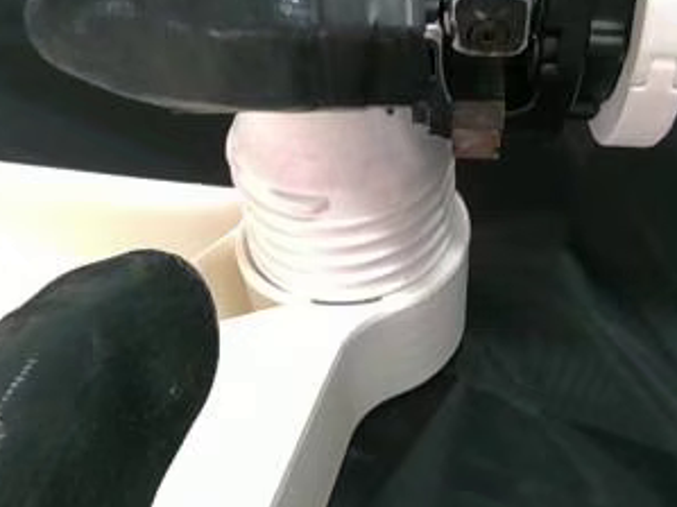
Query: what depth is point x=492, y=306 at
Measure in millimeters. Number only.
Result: 238
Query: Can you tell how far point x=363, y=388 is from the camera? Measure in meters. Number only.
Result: 0.207
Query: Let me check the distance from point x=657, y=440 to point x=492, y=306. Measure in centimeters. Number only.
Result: 5.5
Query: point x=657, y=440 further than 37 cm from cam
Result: No
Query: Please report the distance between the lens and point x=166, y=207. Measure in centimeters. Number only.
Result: 24.3
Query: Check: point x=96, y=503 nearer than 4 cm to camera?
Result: No
